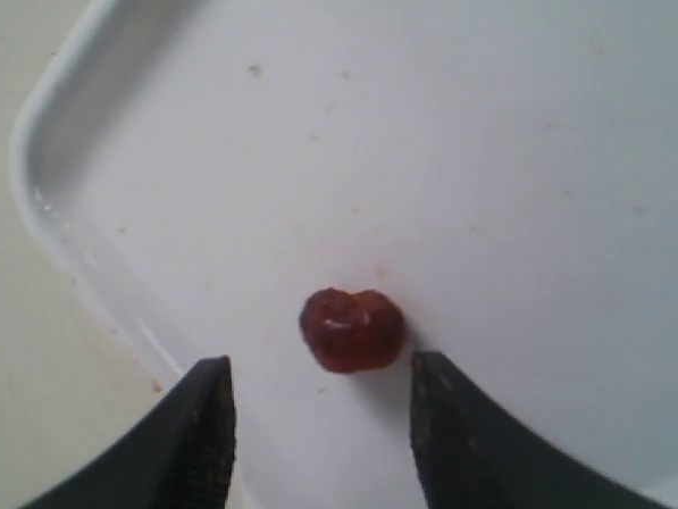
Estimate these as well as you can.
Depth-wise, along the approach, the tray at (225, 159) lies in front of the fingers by 4.7 centimetres.
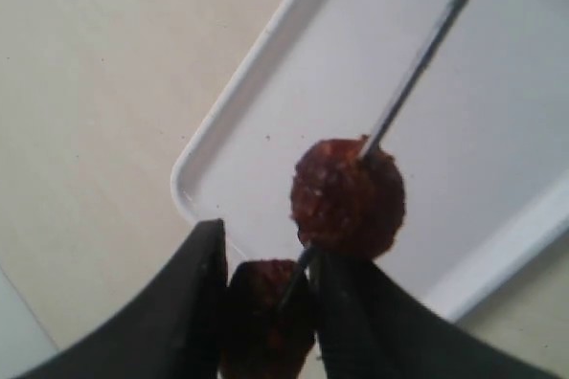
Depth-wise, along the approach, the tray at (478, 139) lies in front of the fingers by 13.6 centimetres.
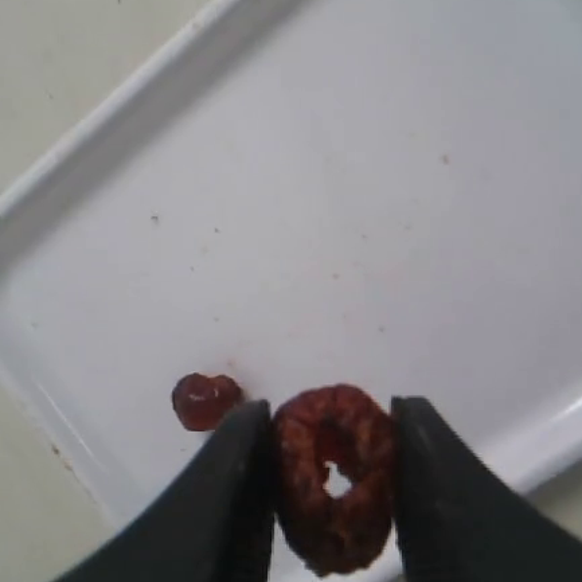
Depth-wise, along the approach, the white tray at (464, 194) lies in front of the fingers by 11.6 centimetres.
